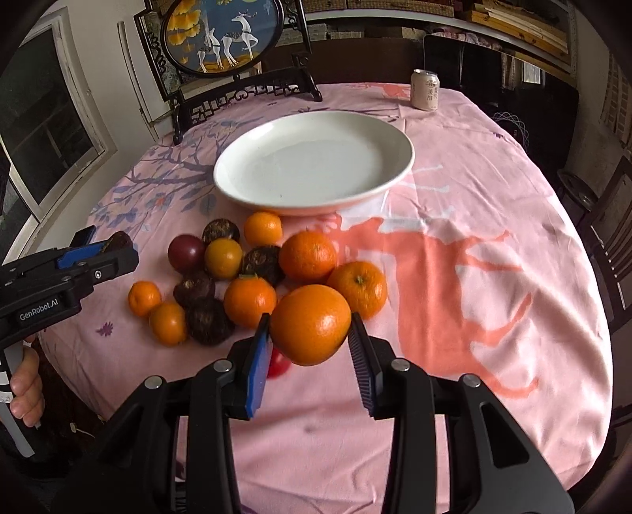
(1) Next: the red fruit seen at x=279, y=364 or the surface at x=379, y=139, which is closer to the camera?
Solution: The closer one is the red fruit seen at x=279, y=364.
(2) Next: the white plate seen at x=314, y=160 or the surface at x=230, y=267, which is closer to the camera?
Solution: The closer one is the surface at x=230, y=267.
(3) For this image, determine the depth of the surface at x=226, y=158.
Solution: Approximately 30.5 centimeters.
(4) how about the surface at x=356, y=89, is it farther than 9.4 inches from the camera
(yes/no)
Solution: Yes.
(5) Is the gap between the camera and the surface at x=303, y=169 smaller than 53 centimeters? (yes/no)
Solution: Yes.
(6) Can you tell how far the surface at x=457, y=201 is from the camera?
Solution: I'd estimate 23.5 centimeters.
